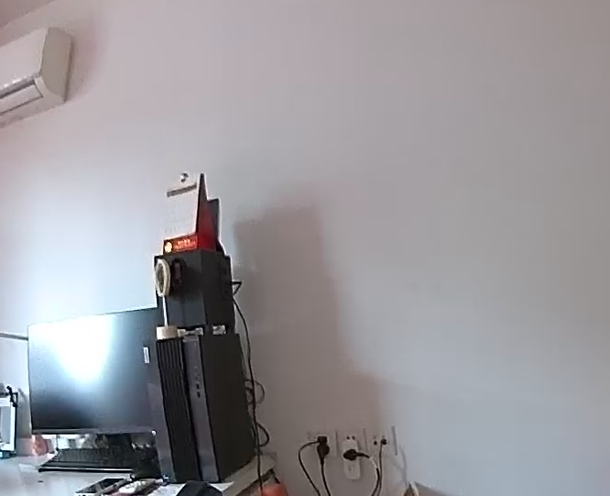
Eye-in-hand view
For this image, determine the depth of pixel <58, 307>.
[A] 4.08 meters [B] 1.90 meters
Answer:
B
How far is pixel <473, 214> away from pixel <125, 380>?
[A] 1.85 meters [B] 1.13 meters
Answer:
B
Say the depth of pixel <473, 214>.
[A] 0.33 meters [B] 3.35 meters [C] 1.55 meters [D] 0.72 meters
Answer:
C
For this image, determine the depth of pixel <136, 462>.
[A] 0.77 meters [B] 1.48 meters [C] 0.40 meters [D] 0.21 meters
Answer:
B
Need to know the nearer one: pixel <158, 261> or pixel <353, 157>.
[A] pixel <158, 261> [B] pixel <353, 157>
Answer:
A
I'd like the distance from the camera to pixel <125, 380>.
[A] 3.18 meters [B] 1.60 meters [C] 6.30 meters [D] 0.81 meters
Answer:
B
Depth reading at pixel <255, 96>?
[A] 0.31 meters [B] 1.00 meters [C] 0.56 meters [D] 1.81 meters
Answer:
D
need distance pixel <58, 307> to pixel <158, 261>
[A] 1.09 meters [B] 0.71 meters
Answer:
B
